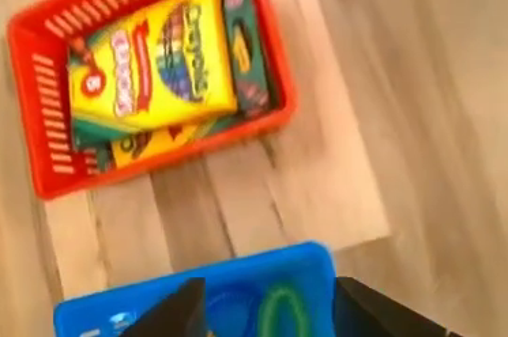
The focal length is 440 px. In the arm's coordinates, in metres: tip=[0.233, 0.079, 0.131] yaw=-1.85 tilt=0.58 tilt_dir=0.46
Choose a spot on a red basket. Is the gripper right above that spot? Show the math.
Red basket: pixel (160, 74)
Going straight down, the gripper lands at: (361, 266)
Gap right in the image ≈ -0.098 m
Gap up in the image ≈ 0.104 m
Image right, in the arm's axes = (cos(yaw), sin(yaw)) = (cos(-1.85), sin(-1.85)) = (-0.276, -0.961)
Image up, in the arm's axes = (-sin(yaw), cos(yaw)) = (0.961, -0.276)
Move = gap right × image right + gap up × image up = -0.098 × (-0.276, -0.961) + 0.104 × (0.961, -0.276) = (0.127, 0.065) m
Goal = tip + move = (0.233, 0.079) + (0.127, 0.065) = (0.360, 0.144) m
Length of the move = √(0.127² + 0.065²) = 0.143 m
Lined up (within 0.02 m)? 0.143 ≥ 0.02, so no
